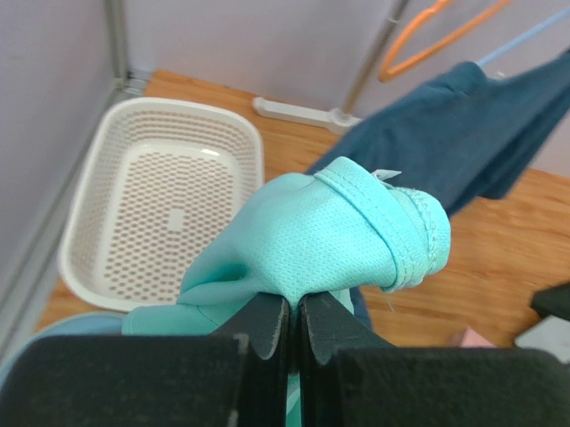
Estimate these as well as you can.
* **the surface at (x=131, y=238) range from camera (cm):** 57.4
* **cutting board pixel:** not visible
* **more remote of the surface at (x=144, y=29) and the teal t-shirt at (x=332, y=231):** surface at (x=144, y=29)
